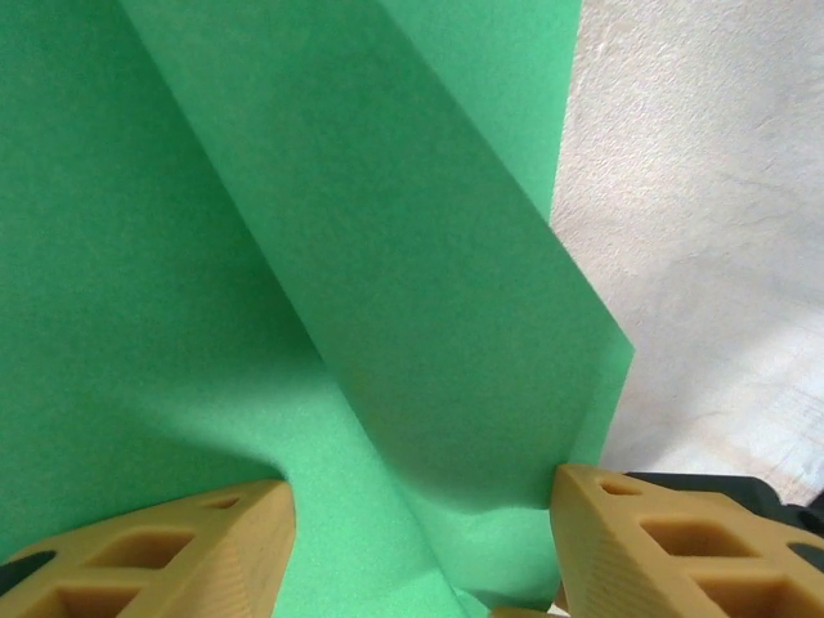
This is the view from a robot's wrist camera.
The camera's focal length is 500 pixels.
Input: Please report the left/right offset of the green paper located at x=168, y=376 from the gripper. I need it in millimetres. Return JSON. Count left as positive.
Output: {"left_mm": 34}
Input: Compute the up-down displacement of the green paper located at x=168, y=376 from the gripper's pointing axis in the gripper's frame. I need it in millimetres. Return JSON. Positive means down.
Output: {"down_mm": -32}
